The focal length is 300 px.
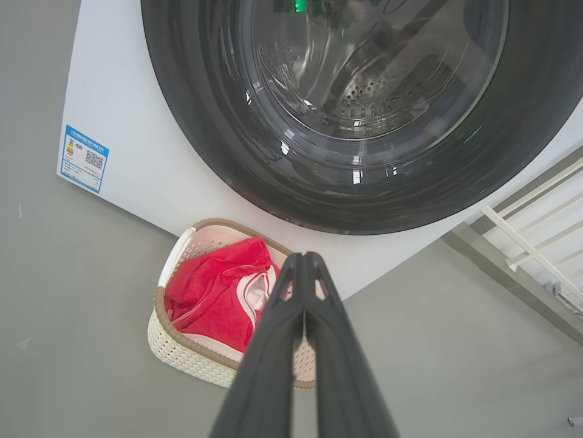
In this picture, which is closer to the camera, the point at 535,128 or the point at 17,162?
the point at 535,128

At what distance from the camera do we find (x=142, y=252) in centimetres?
53.8

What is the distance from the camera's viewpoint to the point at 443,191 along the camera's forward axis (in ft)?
1.382

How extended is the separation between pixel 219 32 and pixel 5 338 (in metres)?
0.466

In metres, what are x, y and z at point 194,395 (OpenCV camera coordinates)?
(-0.154, 0.281, 0.456)

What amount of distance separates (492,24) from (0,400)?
0.722 m

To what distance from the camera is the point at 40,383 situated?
358 mm

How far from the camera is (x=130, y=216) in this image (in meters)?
0.563

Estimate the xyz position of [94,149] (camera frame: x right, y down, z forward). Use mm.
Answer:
(-311, -109, 475)

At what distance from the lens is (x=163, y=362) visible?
44.9 cm

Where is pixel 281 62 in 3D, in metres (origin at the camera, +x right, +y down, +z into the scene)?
(-0.013, -0.215, 0.413)

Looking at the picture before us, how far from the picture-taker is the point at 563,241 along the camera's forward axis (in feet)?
4.759

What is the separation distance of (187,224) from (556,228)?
5.890ft

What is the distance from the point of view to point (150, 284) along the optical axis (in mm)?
515

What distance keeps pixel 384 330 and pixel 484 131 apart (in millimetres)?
654

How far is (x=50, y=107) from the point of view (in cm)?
58.1

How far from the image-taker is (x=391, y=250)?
1.744 ft

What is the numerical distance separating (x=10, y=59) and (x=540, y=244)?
2161mm

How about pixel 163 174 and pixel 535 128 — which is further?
pixel 163 174

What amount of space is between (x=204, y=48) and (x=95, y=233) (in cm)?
35.5
